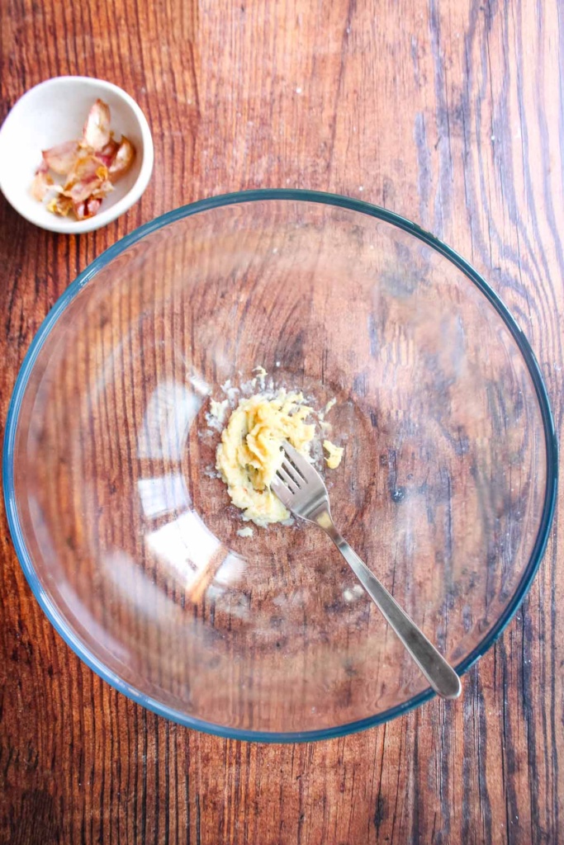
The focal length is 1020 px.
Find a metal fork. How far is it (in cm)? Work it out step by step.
Position in the image: (316, 511)
Edges: (283, 445), (456, 696)
Size in pixels = √((456 − 283)² + (696 − 445)²) = 305 px
Physical size ≈ 16.9 cm
Distance from the camera = focal length × physical size / size in pixels = 1020 × 16.9 / 305 = 56.5 cm
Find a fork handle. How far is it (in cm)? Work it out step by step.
Position in the image: (399, 620)
Edges: (323, 519), (457, 696)
Size in pixels = √((457 − 323)² + (696 − 519)²) = 222 px
Physical size ≈ 11.5 cm
Distance from the camera = focal length × physical size / size in pixels = 1020 × 11.5 / 222 = 52.8 cm
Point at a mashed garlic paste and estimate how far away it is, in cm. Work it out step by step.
Position in the image: (263, 451)
Edges: (243, 516), (286, 394)
Size in pixels = √((286 − 243)² + (516 − 394)²) = 129 px
Physical size ≈ 7.5 cm
Distance from the camera = focal length × physical size / size in pixels = 1020 × 7.5 / 129 = 59.3 cm
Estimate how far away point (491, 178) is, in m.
0.585
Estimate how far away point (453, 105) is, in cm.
58.6
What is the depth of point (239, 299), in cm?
58.2
